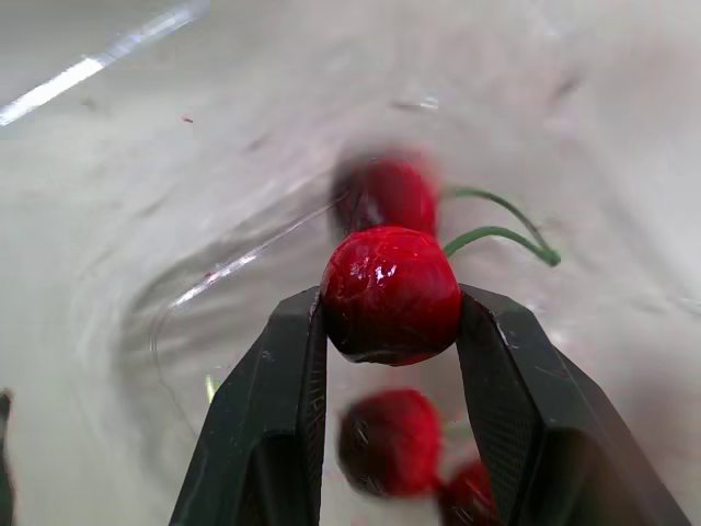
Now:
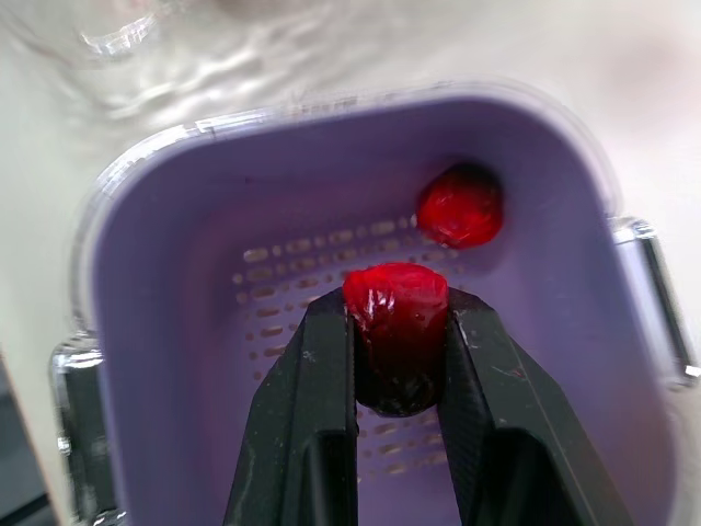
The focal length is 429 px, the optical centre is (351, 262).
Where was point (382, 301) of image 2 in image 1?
moved
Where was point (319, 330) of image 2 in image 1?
on the gripper
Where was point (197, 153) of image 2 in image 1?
moved
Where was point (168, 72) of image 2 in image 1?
out of view
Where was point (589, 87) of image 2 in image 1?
out of view
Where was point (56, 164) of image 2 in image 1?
out of view
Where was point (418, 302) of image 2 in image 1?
moved
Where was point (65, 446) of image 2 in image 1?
out of view
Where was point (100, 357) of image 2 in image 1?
out of view
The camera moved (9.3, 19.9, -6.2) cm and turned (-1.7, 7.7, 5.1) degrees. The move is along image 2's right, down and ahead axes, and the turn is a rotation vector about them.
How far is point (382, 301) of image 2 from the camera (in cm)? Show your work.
Match in image 1: it moved, so can't triangulate
Depth by eye ~ 7.6 cm
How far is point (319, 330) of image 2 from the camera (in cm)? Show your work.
Match in image 1: it moves with the camera, so can't triangulate
Depth by eye ~ 7.2 cm
